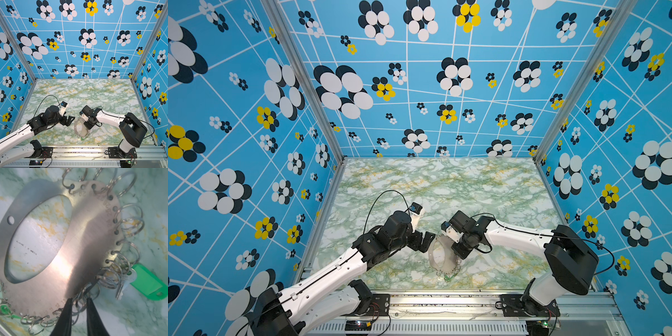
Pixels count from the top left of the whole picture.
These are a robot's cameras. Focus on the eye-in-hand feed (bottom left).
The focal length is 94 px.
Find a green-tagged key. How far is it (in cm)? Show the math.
Position in the image: (150, 284)
Endpoints: (140, 292), (154, 275)
Span in pixels = √((154 − 140)² + (292 − 275)²) = 22 px
True span ≈ 2.2 cm
Depth = focal length × true span / span in pixels = 94 × 2.2 / 22 = 9.4 cm
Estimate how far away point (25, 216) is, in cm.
10.2
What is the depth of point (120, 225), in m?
0.090
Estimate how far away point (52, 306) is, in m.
0.112
